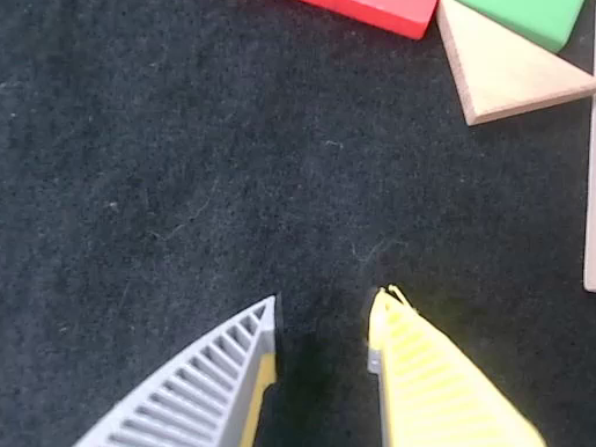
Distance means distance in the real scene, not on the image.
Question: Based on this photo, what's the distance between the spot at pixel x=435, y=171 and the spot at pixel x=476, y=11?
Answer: 4.3 cm.

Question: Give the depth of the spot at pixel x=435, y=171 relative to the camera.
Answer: 14.0 cm.

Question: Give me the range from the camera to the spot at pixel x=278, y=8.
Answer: 14.5 cm.

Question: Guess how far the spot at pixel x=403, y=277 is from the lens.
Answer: 13.7 cm.

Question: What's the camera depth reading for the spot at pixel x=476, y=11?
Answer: 13.8 cm.

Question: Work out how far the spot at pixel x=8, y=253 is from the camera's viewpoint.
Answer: 14.0 cm.

